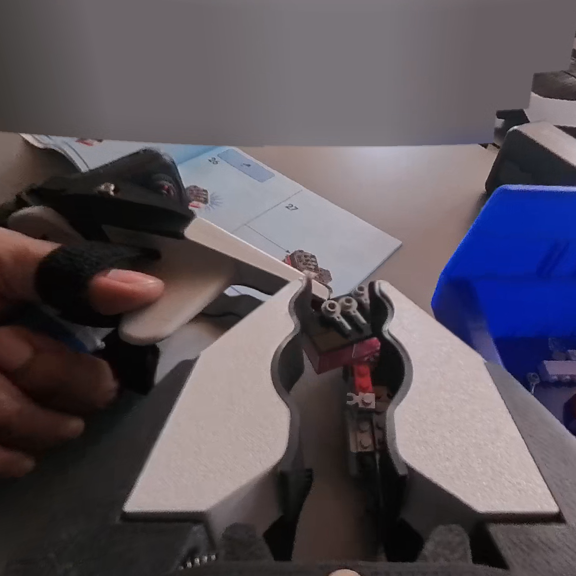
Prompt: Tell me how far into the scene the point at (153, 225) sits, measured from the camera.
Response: It's roughly 0.179 metres from the lens.

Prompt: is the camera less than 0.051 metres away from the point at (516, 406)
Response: no

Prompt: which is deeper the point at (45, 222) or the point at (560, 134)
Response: The point at (560, 134) is the more distant one.

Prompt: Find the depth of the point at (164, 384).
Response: That's 0.092 metres.

